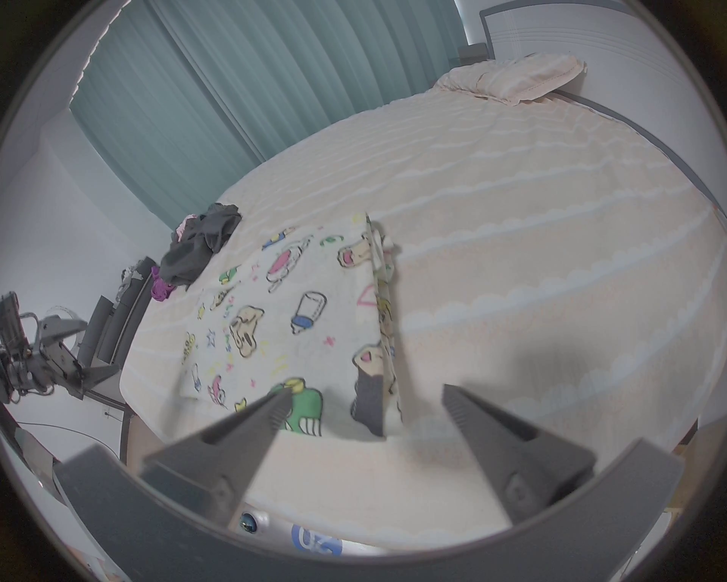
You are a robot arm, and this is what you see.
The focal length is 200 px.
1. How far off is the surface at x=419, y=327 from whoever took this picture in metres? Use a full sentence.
From the viewpoint of this photo, the surface at x=419, y=327 is 0.144 m away.
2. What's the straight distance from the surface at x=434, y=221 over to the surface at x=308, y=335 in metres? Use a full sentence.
The estimated distance from the surface at x=308, y=335 to the surface at x=434, y=221 is 0.171 m.
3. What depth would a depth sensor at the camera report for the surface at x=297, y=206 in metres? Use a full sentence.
The z-distance from the camera to the surface at x=297, y=206 is 0.362 m.
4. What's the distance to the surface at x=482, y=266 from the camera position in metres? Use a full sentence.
In this image, the depth of the surface at x=482, y=266 is roughly 0.149 m.
